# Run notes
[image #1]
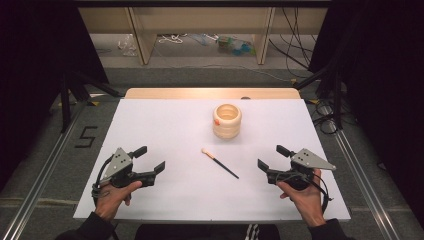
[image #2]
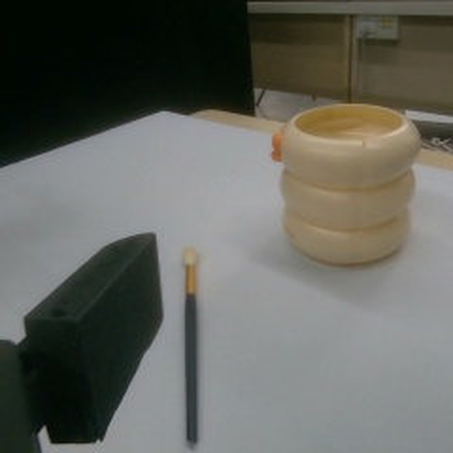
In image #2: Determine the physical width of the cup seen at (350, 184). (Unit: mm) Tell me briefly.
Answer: About 95 mm.
